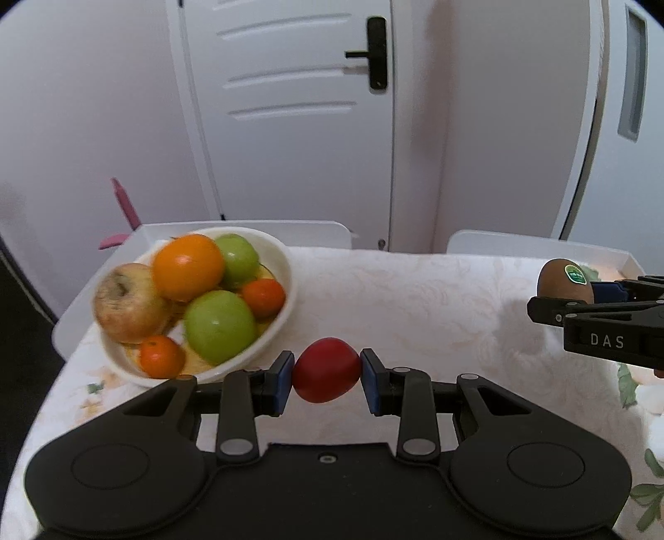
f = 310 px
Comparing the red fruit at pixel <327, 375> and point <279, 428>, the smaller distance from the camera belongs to the red fruit at pixel <327, 375>.
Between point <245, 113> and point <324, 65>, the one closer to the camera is point <324, 65>.
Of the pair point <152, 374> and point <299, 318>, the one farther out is point <299, 318>.
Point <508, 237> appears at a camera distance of 291 mm.
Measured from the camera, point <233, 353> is 208 mm away.
